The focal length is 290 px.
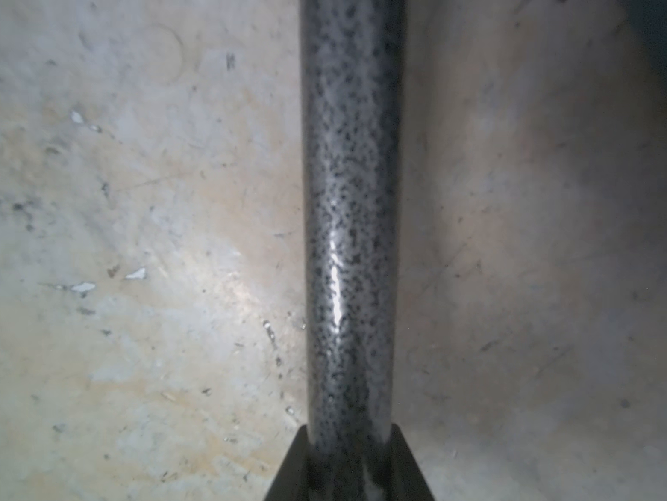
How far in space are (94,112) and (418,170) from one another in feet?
0.325

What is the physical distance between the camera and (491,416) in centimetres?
9.2

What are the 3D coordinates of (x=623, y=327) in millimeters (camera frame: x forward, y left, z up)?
(82, -89, -22)

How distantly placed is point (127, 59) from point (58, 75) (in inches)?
0.89

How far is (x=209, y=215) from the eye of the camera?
0.095 metres

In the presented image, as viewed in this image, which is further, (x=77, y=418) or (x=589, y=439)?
(x=77, y=418)

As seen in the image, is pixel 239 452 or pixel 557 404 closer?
pixel 557 404

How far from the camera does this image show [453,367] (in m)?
0.091

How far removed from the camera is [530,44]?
0.074m

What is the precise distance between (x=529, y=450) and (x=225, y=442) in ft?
0.361

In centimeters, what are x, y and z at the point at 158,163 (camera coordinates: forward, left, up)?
(9.4, 5.4, 2.5)

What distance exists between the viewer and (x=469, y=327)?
8.8 cm

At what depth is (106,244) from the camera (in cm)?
10.2

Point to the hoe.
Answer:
(353, 217)

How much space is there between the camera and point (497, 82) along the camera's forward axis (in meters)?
0.077

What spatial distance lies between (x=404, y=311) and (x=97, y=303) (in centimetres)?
10.7

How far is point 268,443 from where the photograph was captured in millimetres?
106
